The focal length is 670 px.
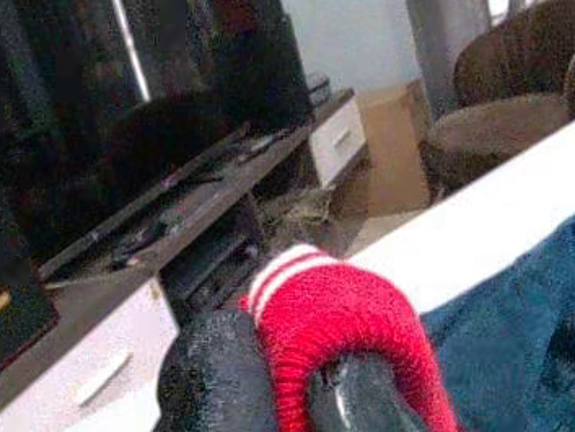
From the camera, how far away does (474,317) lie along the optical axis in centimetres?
54.6

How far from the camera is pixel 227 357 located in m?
0.07

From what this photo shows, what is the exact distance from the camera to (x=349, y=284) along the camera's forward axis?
82mm

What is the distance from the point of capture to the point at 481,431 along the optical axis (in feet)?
1.57

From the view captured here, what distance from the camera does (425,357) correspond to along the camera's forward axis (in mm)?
87

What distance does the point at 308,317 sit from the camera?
7.7 centimetres

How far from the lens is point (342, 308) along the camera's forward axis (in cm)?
7.8

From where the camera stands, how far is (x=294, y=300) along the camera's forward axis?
8.0cm
